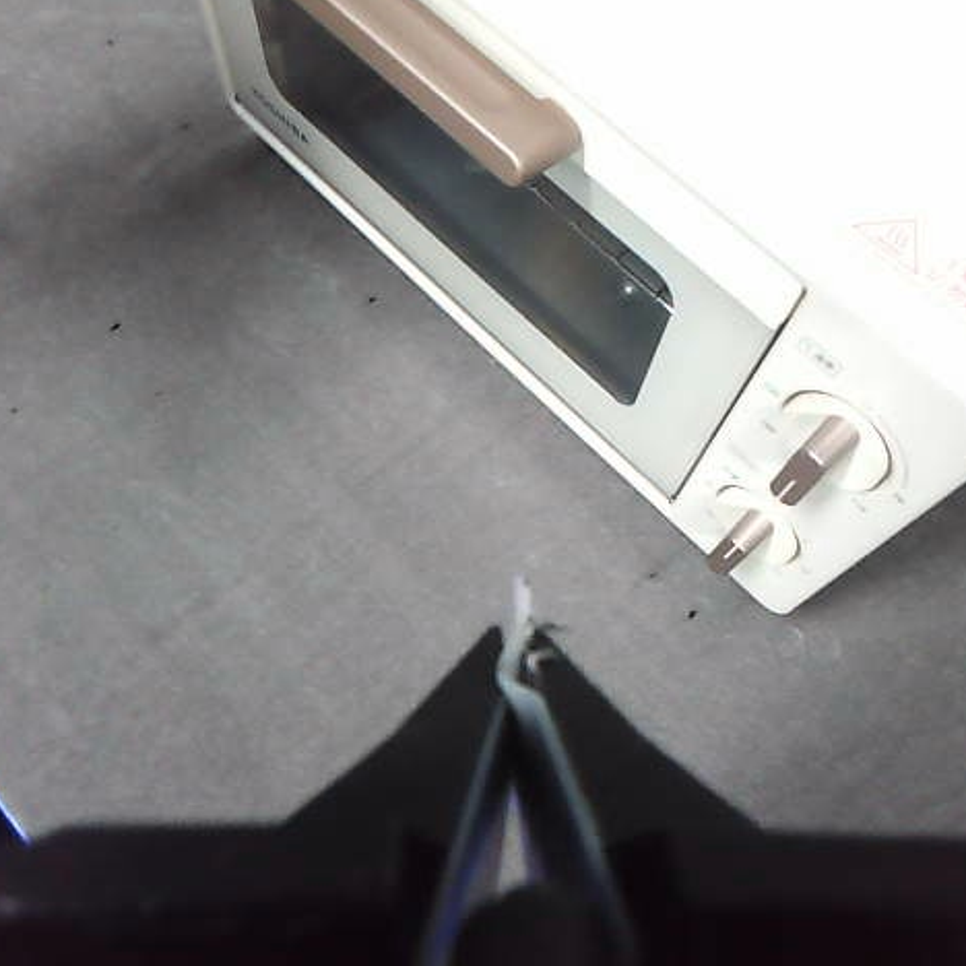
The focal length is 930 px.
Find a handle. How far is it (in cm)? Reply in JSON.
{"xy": [517, 133], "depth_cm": 26.4}
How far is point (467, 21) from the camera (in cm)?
27.5
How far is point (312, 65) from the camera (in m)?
0.39
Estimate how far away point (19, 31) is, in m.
0.51
